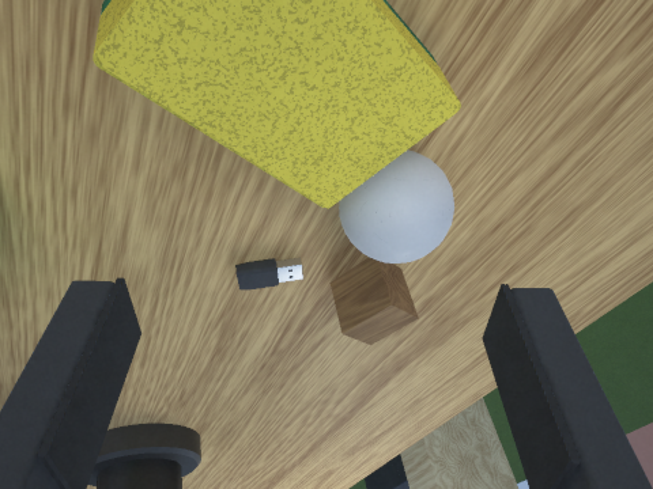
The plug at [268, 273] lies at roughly 0.23 m from the camera.
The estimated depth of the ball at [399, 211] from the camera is 0.17 m.
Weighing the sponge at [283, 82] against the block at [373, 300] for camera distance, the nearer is the sponge.
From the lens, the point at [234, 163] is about 0.19 m away.
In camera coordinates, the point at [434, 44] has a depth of 0.16 m.
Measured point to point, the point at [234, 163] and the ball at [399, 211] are 0.06 m apart.
